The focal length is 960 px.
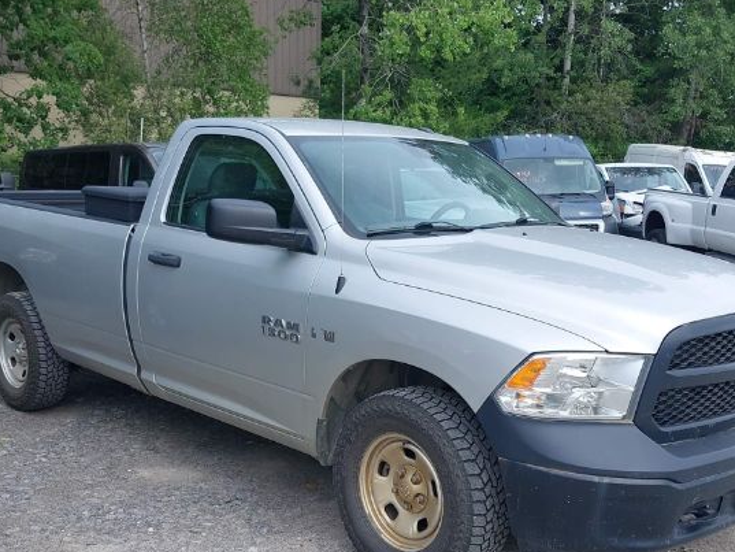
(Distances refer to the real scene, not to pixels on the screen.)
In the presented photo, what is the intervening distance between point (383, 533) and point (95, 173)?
7.01m

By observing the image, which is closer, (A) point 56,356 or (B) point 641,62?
(A) point 56,356

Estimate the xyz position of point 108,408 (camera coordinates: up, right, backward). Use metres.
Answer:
(-0.91, -1.78, -6.52)

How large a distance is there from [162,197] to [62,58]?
1271 cm

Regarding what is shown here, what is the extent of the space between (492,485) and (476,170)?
2.22 meters

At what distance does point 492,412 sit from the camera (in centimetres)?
348

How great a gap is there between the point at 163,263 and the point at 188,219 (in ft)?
0.92

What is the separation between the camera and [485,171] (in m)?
5.38

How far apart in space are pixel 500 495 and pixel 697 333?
3.09 ft

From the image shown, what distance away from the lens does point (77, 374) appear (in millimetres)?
7211

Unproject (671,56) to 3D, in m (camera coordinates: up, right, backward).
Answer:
(6.99, 9.74, -31.38)

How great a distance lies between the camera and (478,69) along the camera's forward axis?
91.0ft

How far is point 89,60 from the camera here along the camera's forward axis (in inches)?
654

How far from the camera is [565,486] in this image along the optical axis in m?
3.32

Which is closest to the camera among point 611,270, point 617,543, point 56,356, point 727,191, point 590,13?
point 617,543

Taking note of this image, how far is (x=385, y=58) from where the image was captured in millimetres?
20239

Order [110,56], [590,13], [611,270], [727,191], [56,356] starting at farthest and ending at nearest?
1. [590,13]
2. [110,56]
3. [727,191]
4. [56,356]
5. [611,270]

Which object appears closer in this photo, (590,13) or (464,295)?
(464,295)

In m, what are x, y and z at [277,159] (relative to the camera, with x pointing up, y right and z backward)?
(0.57, -0.44, -4.71)

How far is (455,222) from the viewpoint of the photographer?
187 inches

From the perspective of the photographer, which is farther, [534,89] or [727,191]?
[534,89]

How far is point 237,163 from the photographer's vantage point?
16.3 feet

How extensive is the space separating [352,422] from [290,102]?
86.2 feet
